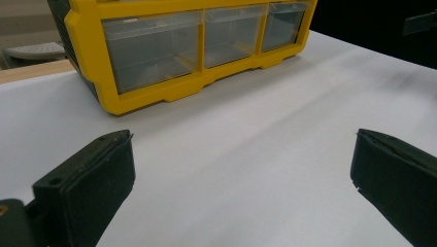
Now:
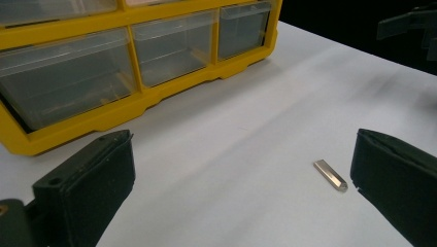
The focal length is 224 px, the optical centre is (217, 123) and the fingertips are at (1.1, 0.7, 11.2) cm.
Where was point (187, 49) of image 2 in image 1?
[230, 42]
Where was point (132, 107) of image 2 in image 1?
[193, 83]
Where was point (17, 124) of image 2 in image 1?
[115, 84]
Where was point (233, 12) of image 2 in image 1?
[279, 8]
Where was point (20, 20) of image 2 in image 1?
out of view
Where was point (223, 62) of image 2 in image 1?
[263, 53]
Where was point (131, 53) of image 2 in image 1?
[200, 33]
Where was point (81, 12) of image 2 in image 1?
out of view
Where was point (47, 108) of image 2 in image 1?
[133, 75]
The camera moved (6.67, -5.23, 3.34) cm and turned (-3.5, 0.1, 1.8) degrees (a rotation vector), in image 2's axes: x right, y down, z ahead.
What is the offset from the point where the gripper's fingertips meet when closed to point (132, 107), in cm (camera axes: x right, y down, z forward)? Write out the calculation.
Match in image 1: (193, 83)
Lens distortion: small
Corrected for the turn = (193, 83) rotated by (3.5, -0.1, -1.8) degrees = (191, 69)
Parallax in x = 191 - 132 = 59 px
Pixels from centre = 191 - 217 = -26 px
Depth = (focal length · move right - pixels from centre · move ahead) / parallax = (224 · 6.67 - (-26) · 3.34) / 59 = (1494.08 - (-86.84)) / 59 = 1580.92 / 59 = 26.8 cm
Right of the camera = (x - centre x) · depth / focal length = (132 - 217) · 26.8 / 224 = -10.2 cm
Down from the camera = (y - centre y) · depth / focal length = (107 - 123) · 26.8 / 224 = -1.9 cm
Offset = (right, down, depth) - fingertips = (-10.2, -1.9, 26.8) - (1.1, 0.7, 11.2) = (-11.3, -2.6, 15.6) cm
If I closed now, would that point be between the fingertips? no
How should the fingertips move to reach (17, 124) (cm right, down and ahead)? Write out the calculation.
Match in image 1: (115, 84)
Lens distortion: small
Corrected for the turn = (115, 84) rotated by (3.5, -0.1, -1.8) degrees = (112, 73)
Parallax in x = 112 - 17 = 95 px
Pixels from centre = 112 - 217 = -105 px
Depth = (focal length · move right - pixels from centre · move ahead) / parallax = (224 · 6.67 - (-105) · 3.34) / 95 = (1494.08 - (-350.7)) / 95 = 1844.78 / 95 = 19.4 cm
Right of the camera ≈ -17.6 cm
Down from the camera ≈ 0.1 cm
Offset = (right, down, depth) - fingertips = (-17.6, 0.1, 19.4) - (1.1, 0.7, 11.2) = (-18.7, -0.6, 8.2) cm
If I closed now, would that point be between the fingertips? no
